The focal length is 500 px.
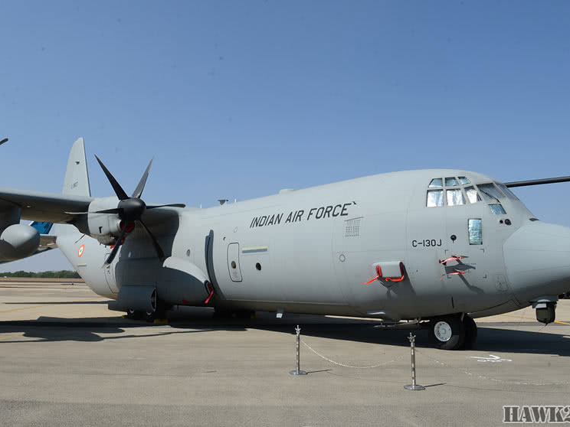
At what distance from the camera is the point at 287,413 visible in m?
6.32

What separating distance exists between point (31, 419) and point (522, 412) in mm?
6081

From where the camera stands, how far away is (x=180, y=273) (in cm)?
1749

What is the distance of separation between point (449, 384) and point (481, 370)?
1.57 meters

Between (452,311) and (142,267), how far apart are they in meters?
11.9

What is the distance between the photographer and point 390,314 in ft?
40.6

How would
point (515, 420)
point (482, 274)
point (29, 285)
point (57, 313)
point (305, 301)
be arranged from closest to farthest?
point (515, 420) < point (482, 274) < point (305, 301) < point (57, 313) < point (29, 285)

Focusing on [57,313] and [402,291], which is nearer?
[402,291]

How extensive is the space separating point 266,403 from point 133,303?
1290 centimetres

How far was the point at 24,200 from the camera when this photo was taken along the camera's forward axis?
51.9 feet

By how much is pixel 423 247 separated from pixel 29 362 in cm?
860

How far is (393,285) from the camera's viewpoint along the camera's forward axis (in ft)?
38.6

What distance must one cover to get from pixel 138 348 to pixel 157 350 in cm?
56

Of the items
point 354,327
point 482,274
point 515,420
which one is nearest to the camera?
point 515,420

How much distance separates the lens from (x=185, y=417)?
606cm

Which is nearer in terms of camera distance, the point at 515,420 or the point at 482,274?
the point at 515,420

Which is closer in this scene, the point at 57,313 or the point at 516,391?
the point at 516,391

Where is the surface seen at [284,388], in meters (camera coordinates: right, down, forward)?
(-0.01, 2.70, 7.77)

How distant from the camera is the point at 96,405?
6.50 m

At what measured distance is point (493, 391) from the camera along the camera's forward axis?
7687 millimetres

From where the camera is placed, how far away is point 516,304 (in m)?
10.9

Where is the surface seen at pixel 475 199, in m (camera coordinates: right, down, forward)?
(4.22, -0.31, 11.40)

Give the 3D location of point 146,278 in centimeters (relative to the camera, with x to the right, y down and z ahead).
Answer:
(-525, 249, 1882)
